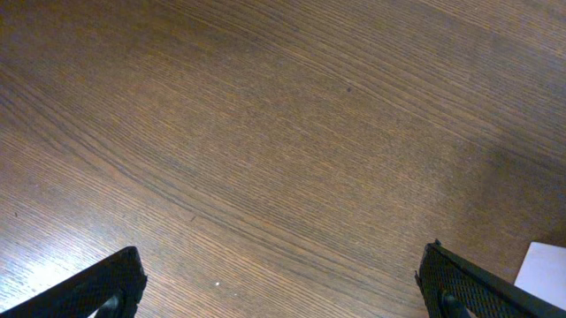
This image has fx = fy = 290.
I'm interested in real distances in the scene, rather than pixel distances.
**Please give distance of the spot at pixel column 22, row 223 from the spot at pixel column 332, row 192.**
Approx. 28.0cm

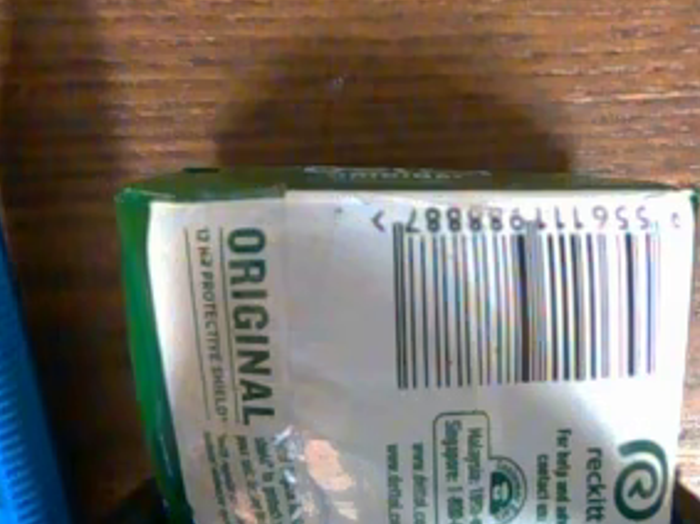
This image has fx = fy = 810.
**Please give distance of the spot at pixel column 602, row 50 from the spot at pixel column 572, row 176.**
Approx. 1.9cm

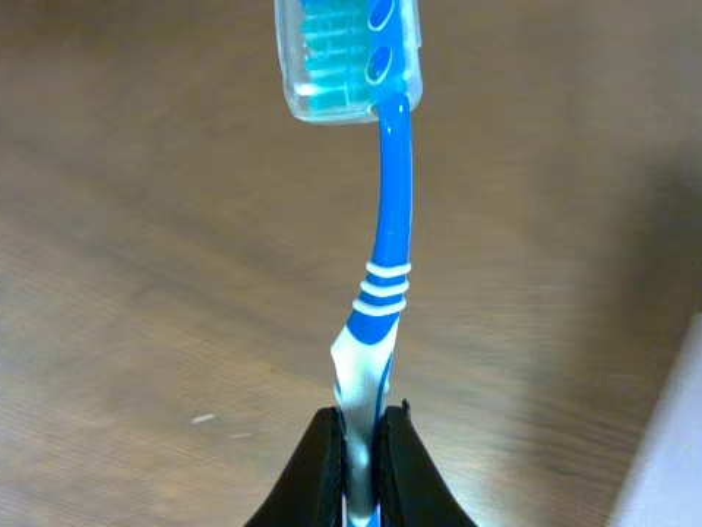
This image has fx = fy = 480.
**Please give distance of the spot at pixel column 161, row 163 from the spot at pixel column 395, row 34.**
Approx. 14.4cm

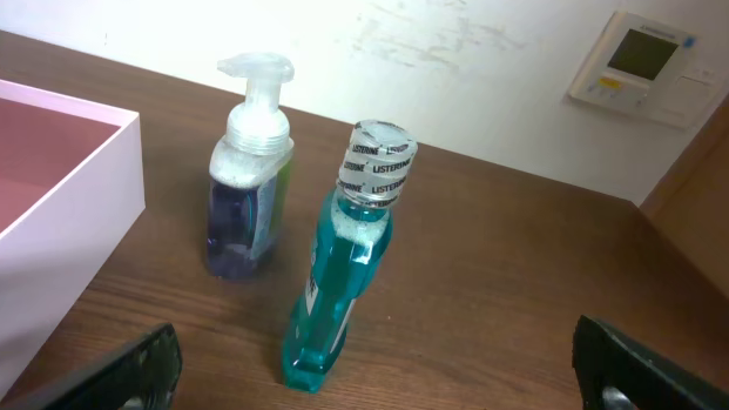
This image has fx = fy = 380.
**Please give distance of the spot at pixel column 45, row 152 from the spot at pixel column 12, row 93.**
Approx. 4.8cm

